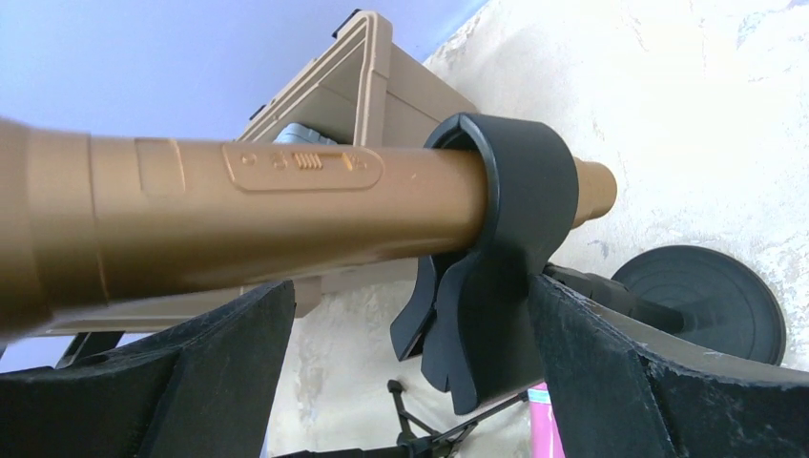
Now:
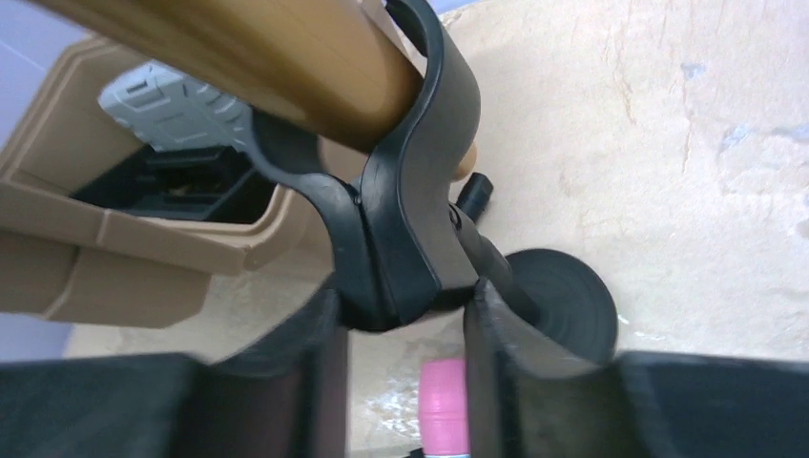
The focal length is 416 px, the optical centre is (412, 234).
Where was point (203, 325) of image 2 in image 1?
[351, 336]
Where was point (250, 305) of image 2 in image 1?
[379, 311]
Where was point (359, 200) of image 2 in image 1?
moved
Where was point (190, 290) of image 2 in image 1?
[309, 289]
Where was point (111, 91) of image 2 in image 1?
hidden
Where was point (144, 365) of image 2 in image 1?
on the gripper
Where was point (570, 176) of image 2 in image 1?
[602, 121]
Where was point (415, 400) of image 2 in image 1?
hidden
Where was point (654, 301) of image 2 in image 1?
[703, 207]
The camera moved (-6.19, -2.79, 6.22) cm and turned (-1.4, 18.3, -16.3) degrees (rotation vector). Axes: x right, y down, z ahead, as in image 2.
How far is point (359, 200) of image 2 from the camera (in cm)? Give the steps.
In image 1: it moved, so can't triangulate
Depth ≈ 11.9 cm
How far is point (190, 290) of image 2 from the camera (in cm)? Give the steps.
In image 1: (309, 289)
Lens distortion: small
With the camera's turn undone = (309, 289) rotated by (1.4, -18.3, 16.3) degrees = (140, 230)
Disparity in y = 230 − 290 = -60 px
Pixels from centre = 230 − 234 = -4 px
Depth = (focal length × move down − pixels from centre × move ahead) ÷ disparity = (416 × (-2.79) − (-4) × 6.22) ÷ (-60) = (-1160.64 − (-24.88)) ÷ (-60) = -1135.76 ÷ (-60) = 18.9 cm
